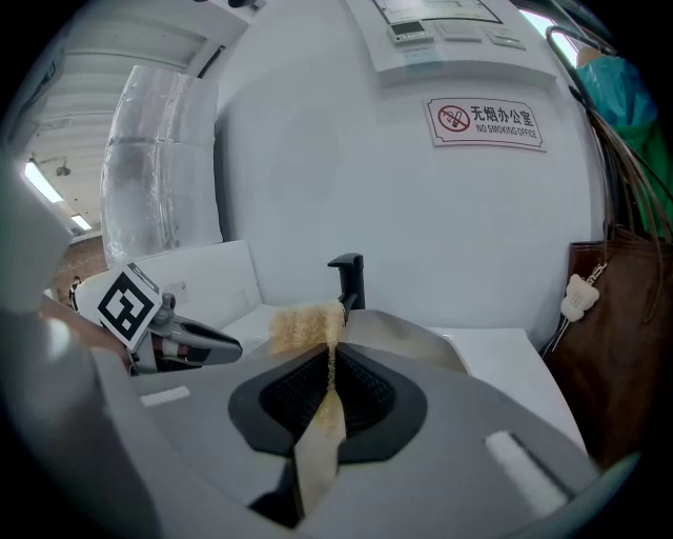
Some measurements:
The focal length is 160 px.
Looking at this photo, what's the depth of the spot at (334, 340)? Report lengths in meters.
Depth: 0.105 m.

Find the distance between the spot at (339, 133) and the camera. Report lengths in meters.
0.300 m or so.

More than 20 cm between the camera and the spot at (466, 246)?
yes

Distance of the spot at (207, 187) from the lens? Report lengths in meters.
About 0.414 m from the camera.

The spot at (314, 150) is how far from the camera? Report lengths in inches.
The camera is 13.2 in from the spot at (314, 150).

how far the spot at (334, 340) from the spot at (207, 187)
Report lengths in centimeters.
It's about 61.4 cm.

